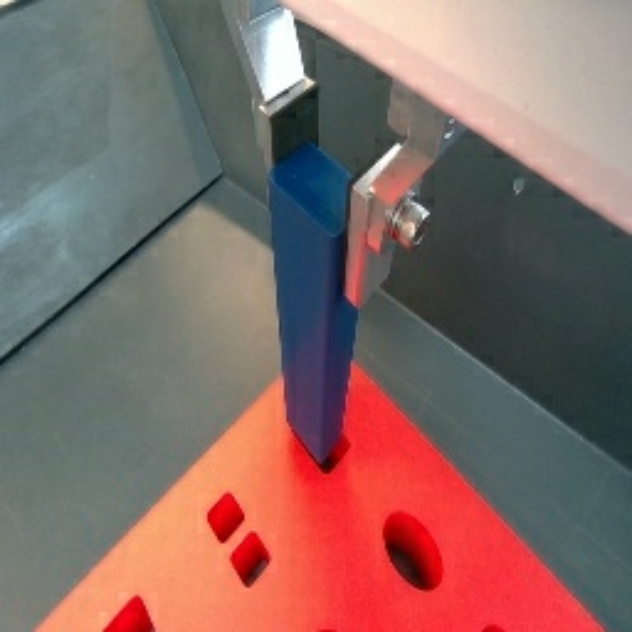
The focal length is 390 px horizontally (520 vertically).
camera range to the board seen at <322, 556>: 22 cm
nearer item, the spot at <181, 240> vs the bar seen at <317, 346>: the bar seen at <317, 346>
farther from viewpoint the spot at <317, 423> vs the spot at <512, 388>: the spot at <512, 388>
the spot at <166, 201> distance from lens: 44 cm
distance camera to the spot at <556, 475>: 29 cm
